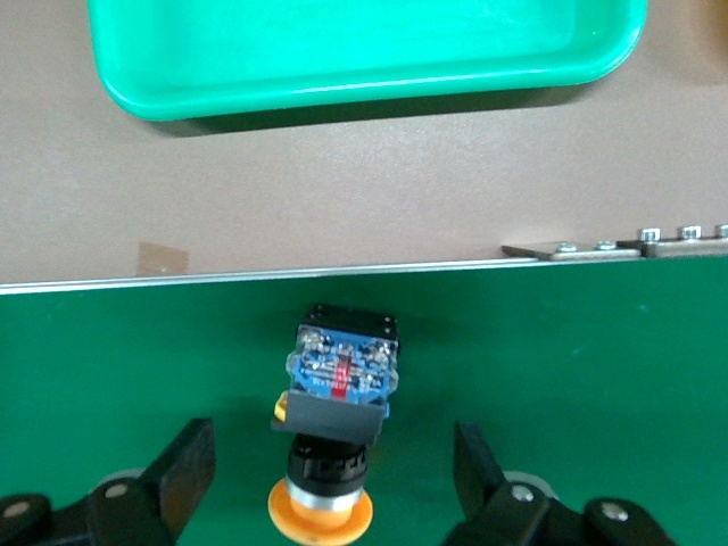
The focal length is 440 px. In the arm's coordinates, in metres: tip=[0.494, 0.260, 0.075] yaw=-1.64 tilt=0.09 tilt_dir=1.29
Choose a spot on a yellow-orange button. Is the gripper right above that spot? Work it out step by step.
Yellow-orange button: at (323, 524)
Going straight down, the gripper lands at: (337, 435)
Error right in the picture ≈ -0.002 m
Error up in the picture ≈ -0.022 m
Picture right, in the arm's axes = (cos(yaw), sin(yaw)) = (cos(-1.64), sin(-1.64)) = (-0.069, -0.998)
Picture up, in the arm's axes = (-sin(yaw), cos(yaw)) = (0.998, -0.069)
Move = error right * picture right + error up * picture up = -0.002 * (-0.069, -0.998) + (-0.022) * (0.998, -0.069) = (-0.022, 0.004) m
Target = tip + move = (0.494, 0.260) + (-0.022, 0.004) = (0.472, 0.264) m
Distance to move = sqrt((-0.022)^2 + 0.004^2) = 0.022 m
Lined up (within 0.02 m)? 0.022 >= 0.02, so no
